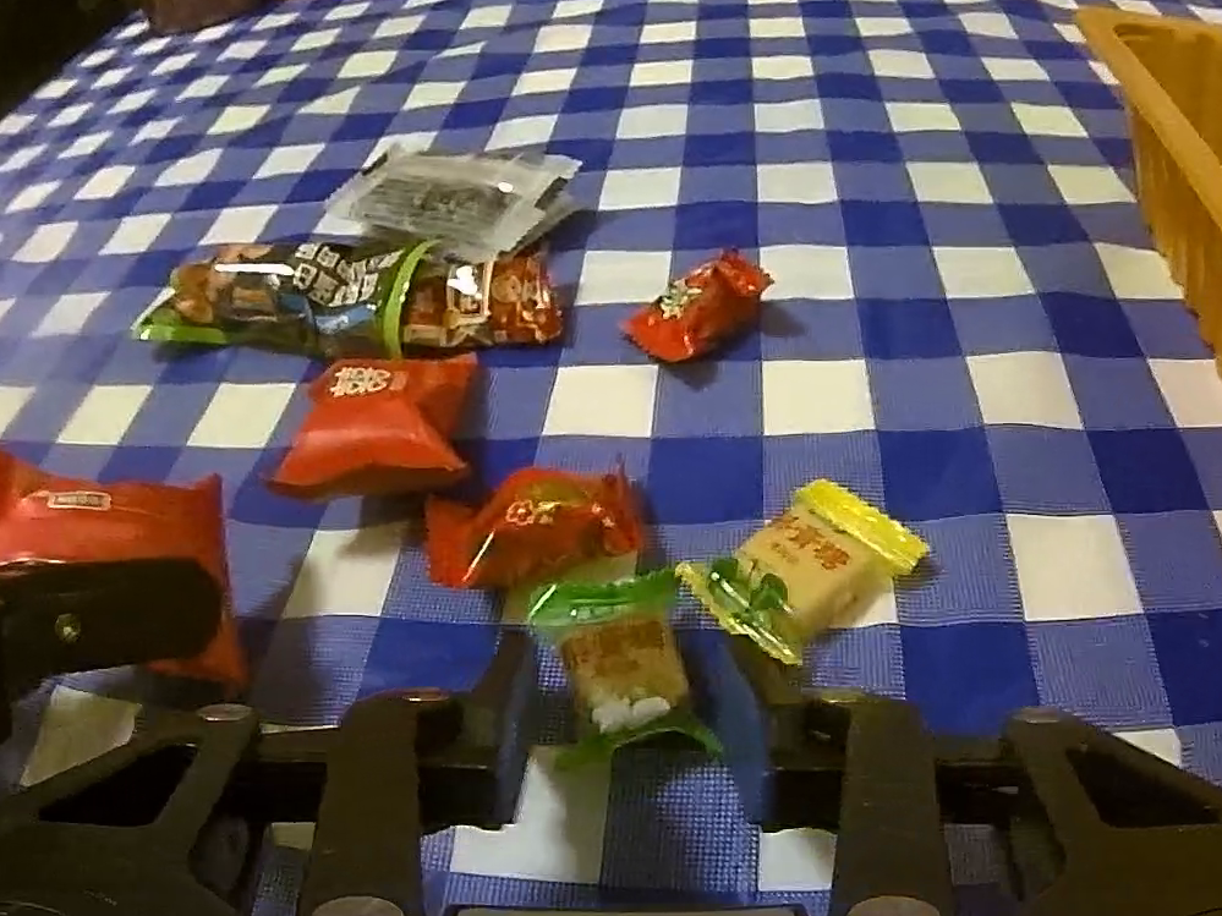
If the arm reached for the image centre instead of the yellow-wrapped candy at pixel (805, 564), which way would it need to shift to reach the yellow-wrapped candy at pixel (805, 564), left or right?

right

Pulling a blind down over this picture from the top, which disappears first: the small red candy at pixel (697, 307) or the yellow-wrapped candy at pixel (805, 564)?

the small red candy

